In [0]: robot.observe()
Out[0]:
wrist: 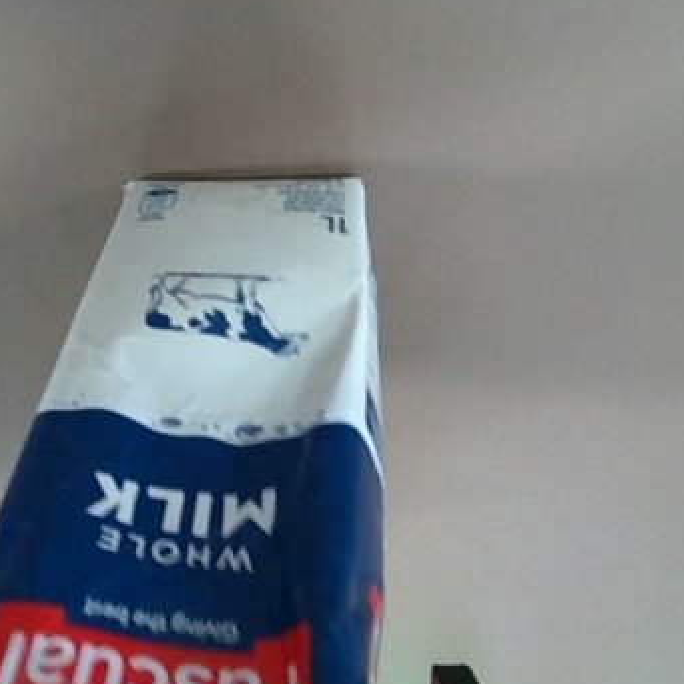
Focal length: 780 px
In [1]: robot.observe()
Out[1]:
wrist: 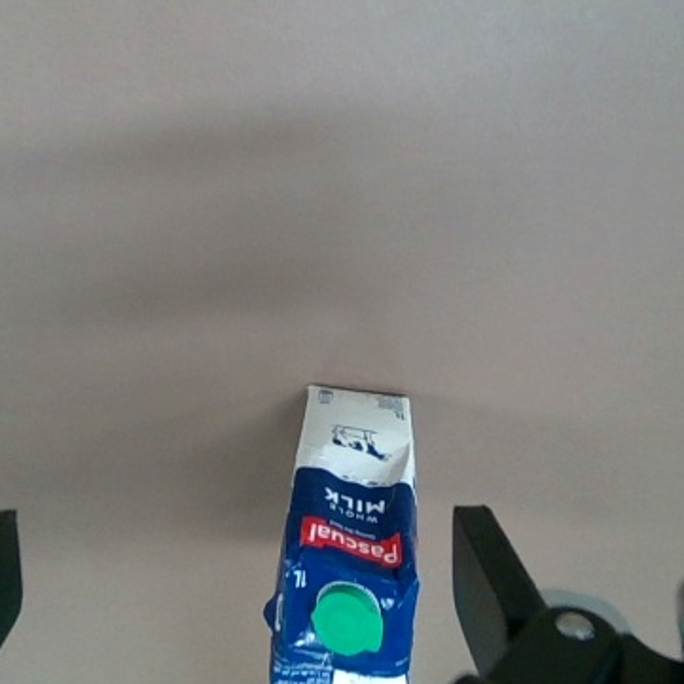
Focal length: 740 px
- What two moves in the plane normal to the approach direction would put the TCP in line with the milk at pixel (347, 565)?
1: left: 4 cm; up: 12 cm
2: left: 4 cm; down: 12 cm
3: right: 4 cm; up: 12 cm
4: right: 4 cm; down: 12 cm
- 4
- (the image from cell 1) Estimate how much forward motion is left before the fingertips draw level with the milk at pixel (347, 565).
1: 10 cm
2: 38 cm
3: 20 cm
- 3
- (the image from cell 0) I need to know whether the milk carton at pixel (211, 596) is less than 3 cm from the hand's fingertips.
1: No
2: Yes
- 1
